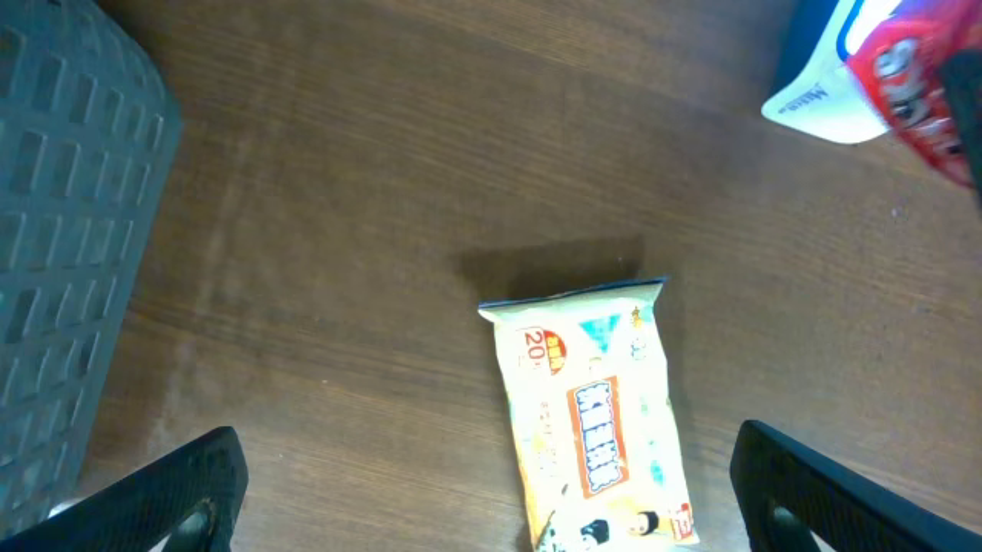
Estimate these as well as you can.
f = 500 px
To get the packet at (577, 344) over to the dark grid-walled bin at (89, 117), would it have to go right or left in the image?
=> Left.
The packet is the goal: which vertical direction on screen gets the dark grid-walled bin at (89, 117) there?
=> Down.
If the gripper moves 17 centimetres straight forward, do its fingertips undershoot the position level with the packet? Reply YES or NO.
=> YES.
